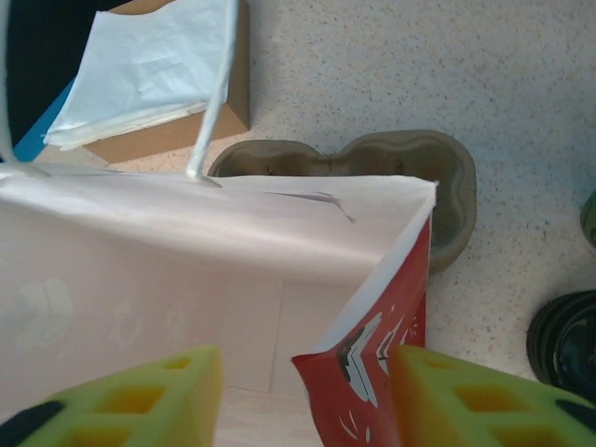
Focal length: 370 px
the cardboard box at x=177, y=134 lateral offset:
Left by 147mm
the cardboard box at x=177, y=134 distance along gripper axis:
365mm
